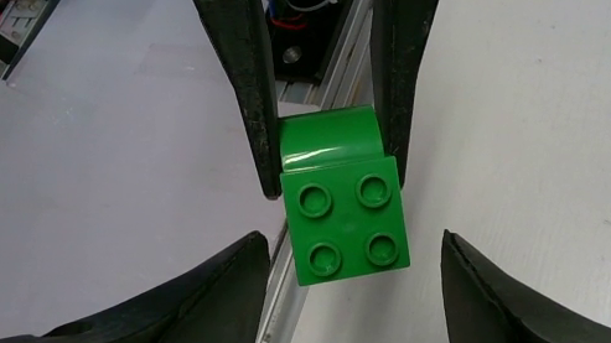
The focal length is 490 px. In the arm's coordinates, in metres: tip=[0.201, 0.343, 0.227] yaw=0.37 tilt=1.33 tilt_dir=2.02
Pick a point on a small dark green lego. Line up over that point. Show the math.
Small dark green lego: at (340, 180)
Going straight down, the gripper lands at: (354, 244)
Gap right in the picture ≈ 0.004 m
Gap up in the picture ≈ 0.010 m
Picture right, in the arm's axes = (cos(yaw), sin(yaw)) = (cos(0.37), sin(0.37)) = (0.932, 0.362)
Picture up, in the arm's axes = (-sin(yaw), cos(yaw)) = (-0.362, 0.932)
Move = gap right × picture right + gap up × picture up = 0.004 × (0.932, 0.362) + 0.010 × (-0.362, 0.932) = (0.000, 0.011) m
Target = tip + move = (0.201, 0.343) + (0.000, 0.011) = (0.201, 0.354) m
Length of the move = √(0.000² + 0.011²) = 0.011 m
Lined up before the move (within 0.02 m)? 0.011 < 0.02, so yes
